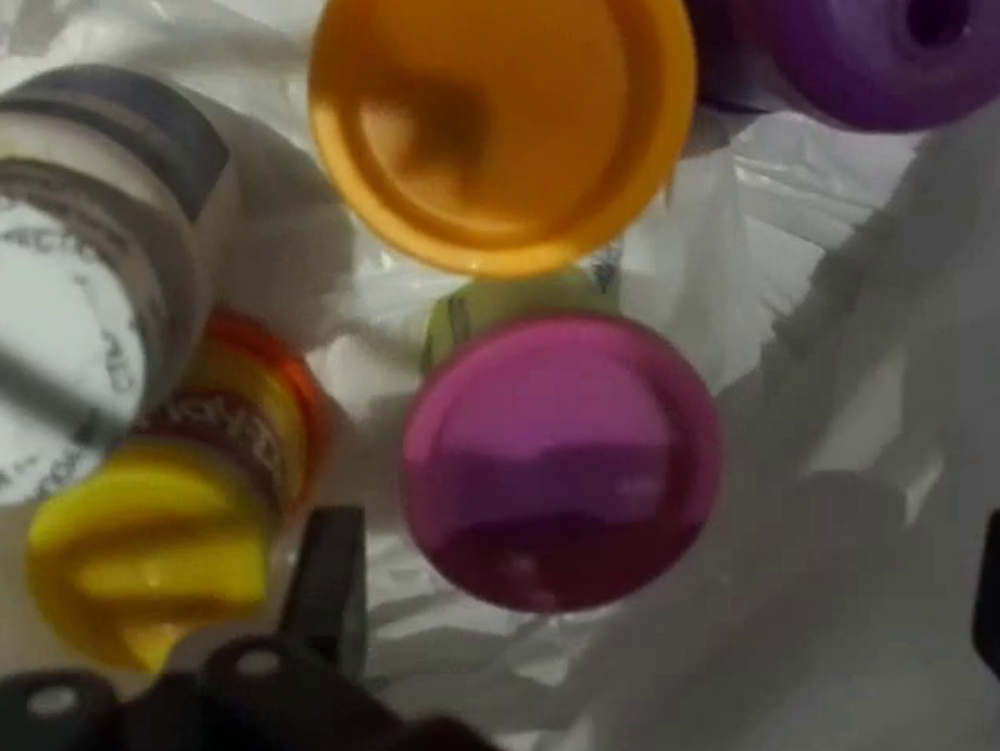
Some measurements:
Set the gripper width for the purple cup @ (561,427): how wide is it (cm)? I'd say 4.8 cm.
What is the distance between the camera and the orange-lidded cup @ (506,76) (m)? Estimated at 0.152 m.
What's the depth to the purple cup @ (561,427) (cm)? That's 17.3 cm.
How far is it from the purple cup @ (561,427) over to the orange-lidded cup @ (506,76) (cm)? Around 5.2 cm, point to point.
